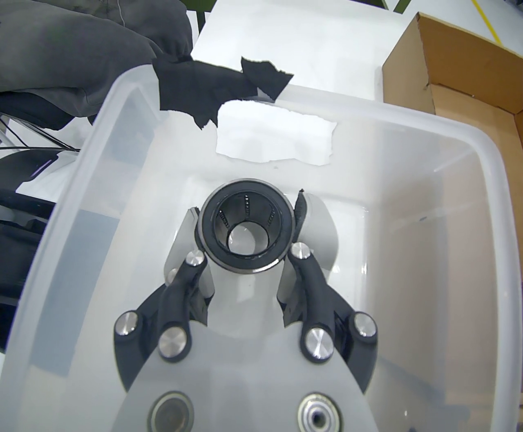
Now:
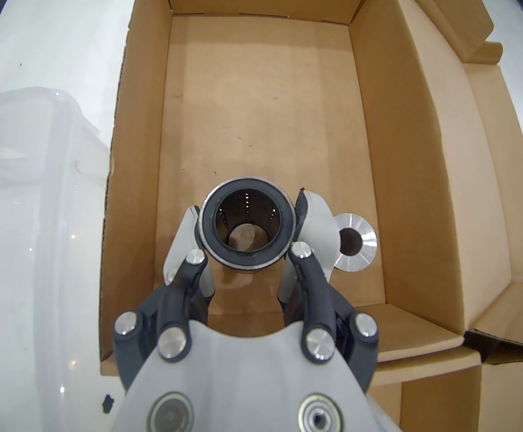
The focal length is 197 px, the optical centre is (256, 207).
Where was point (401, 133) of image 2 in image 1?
out of view
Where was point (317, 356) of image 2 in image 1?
on the gripper
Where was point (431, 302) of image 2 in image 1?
out of view
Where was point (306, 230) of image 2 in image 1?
moved
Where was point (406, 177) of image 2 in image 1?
out of view
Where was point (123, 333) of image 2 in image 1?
on the gripper
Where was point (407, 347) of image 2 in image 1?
out of view
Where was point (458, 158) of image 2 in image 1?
out of view
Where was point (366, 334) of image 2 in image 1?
on the gripper
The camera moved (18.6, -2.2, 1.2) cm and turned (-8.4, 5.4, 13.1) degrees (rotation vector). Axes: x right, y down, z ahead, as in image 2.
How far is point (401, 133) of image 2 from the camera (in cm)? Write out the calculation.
Match in image 1: out of view, so can't triangulate
Estimated depth ≈ 15.7 cm
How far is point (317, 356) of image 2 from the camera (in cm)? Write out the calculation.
Match in image 1: it moves with the camera, so can't triangulate
Estimated depth ≈ 5.3 cm
